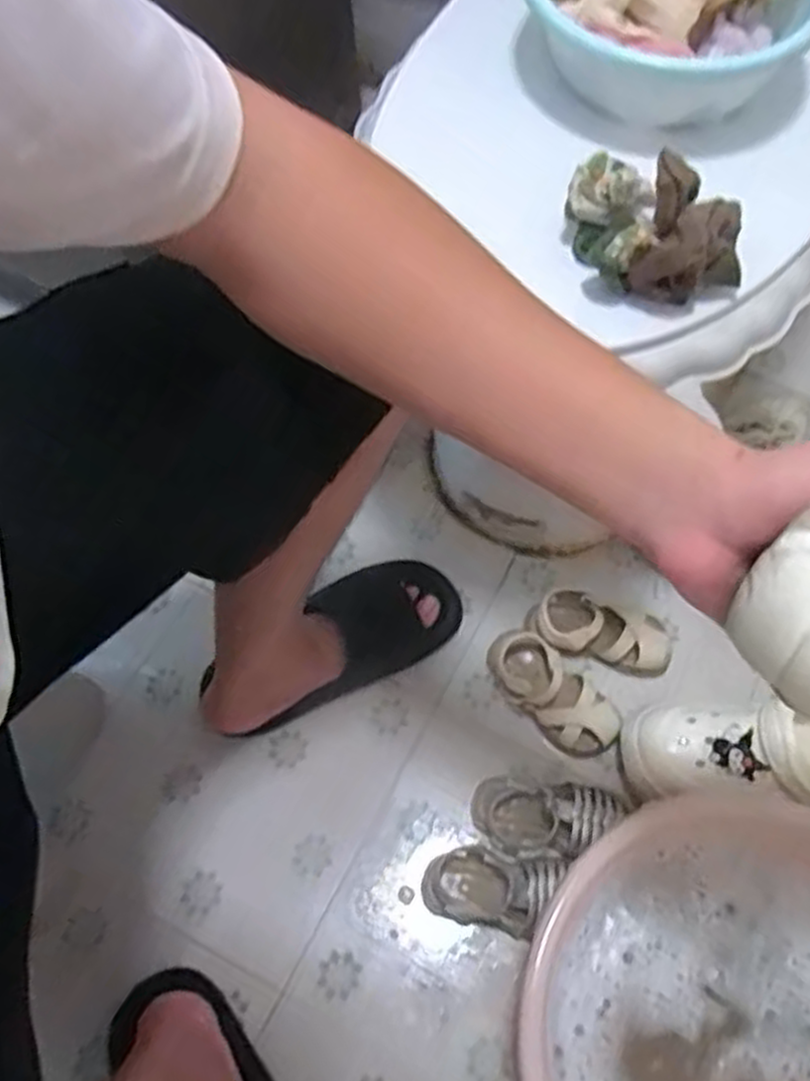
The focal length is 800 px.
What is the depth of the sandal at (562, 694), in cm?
83.1
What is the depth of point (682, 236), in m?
0.491
